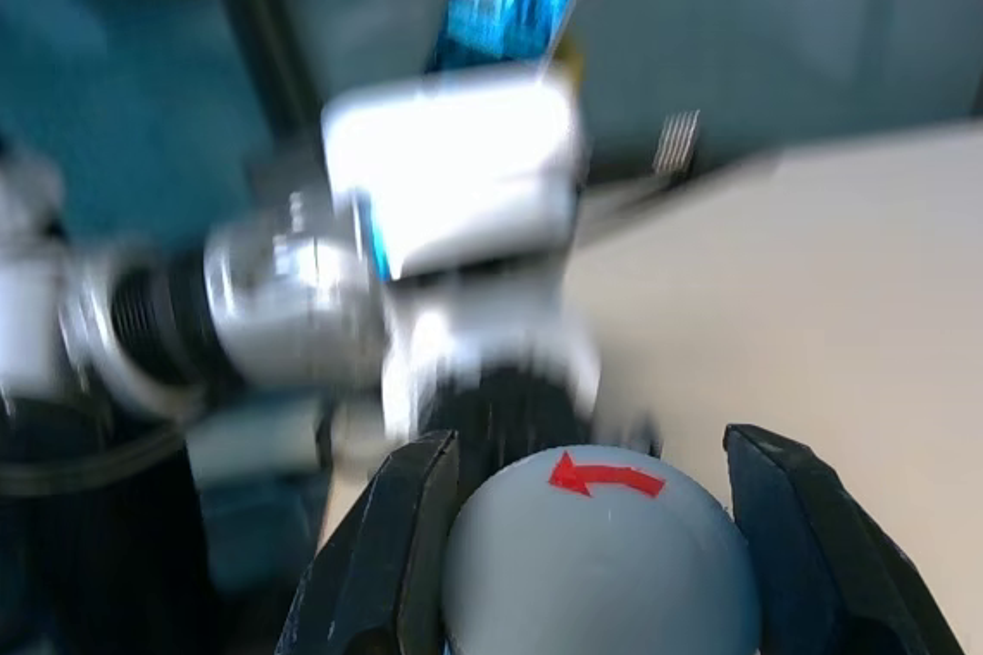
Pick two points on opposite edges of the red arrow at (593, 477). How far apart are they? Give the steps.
Physical span: about 1.9 cm
Opposite edges: (553, 468), (657, 493)
Span in pixels = sqrt((657 - 553)^2 + (493 - 468)^2) = 107 px
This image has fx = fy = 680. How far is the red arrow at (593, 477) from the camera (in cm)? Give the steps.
Depth = focal length * physical span / span in pixels = 680 * 1.9 / 107 = 12.1 cm
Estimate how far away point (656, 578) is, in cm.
10.4
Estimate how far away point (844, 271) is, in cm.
48.3
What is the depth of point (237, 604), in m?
1.318
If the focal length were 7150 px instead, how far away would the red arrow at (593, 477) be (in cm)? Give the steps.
Depth = focal length * physical span / span in pixels = 7150 * 1.9 / 107 = 127.0 cm
